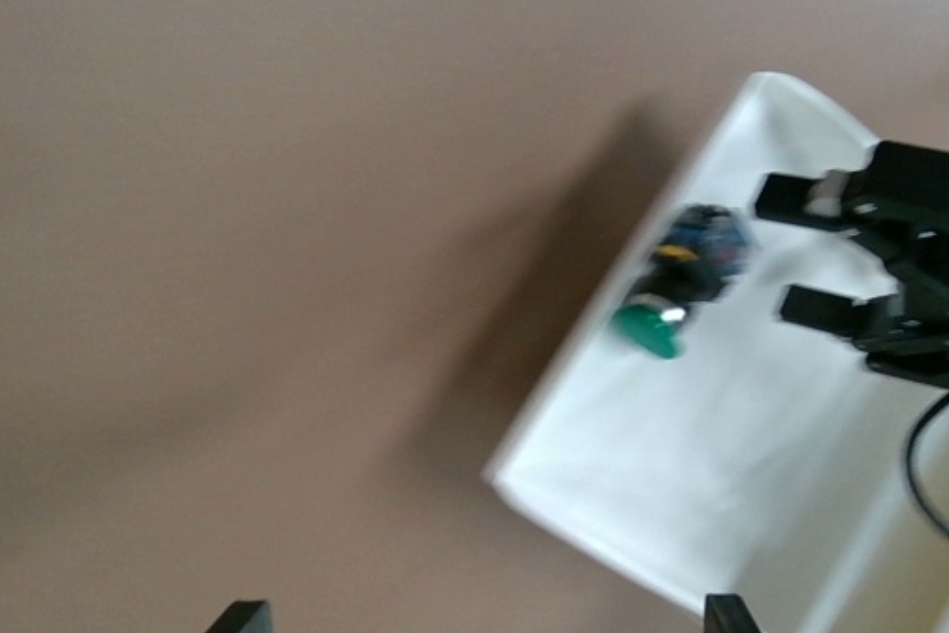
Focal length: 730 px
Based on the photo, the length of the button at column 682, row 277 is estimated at 8.4 cm.
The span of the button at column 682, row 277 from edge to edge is 4.1 cm.
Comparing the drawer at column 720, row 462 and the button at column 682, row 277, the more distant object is the drawer.
